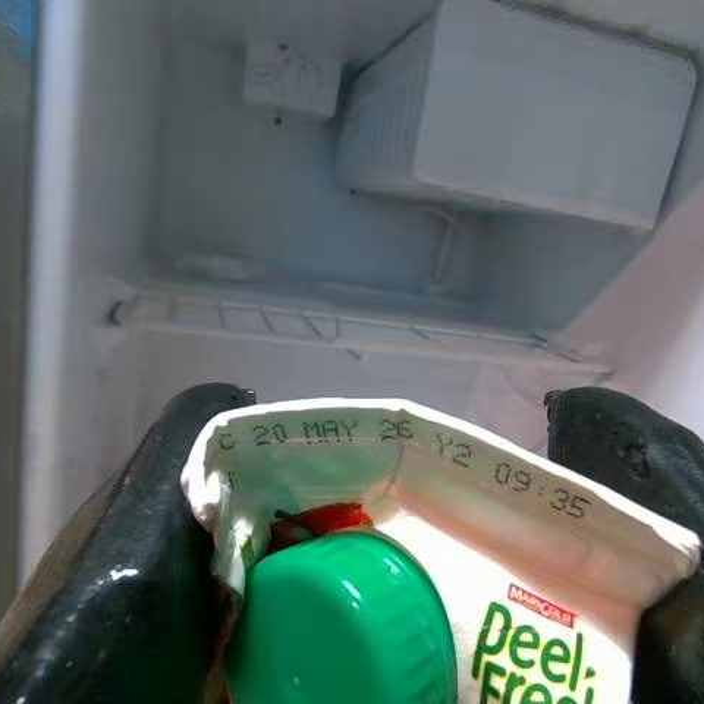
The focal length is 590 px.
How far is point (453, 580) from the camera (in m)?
0.067
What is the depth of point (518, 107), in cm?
36.1
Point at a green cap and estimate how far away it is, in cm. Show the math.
Pixel: (345, 624)
Endpoints: (241, 618), (446, 618)
Size in the image = 446 - 241 = 205 px
Actual size ~ 2.2 cm
Depth = focal length * actual size / size in the image = 590 * 2.2 / 205 = 6.3 cm
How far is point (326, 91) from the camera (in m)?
0.520
